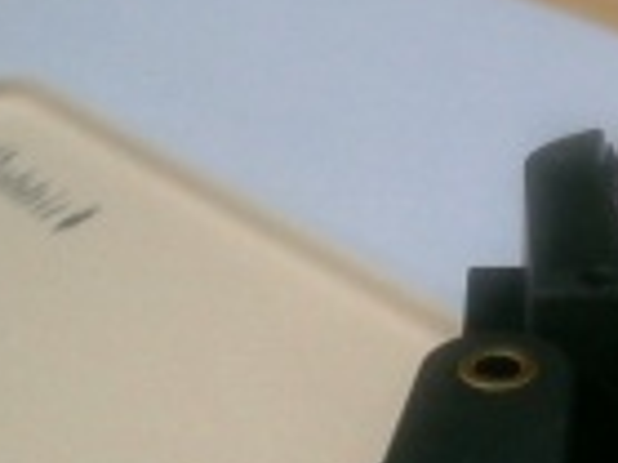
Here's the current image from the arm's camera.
Measured from the camera, the spot at pixel (51, 420) is 0.421 m away.
In this image, the spot at pixel (28, 140) is behind the spot at pixel (304, 211) by roughly 0.075 m.
Out of the spot at pixel (486, 153) and the spot at pixel (509, 6), closest to the camera is the spot at pixel (486, 153).
From where the picture was taken, the spot at pixel (429, 140) is about 0.487 m away.
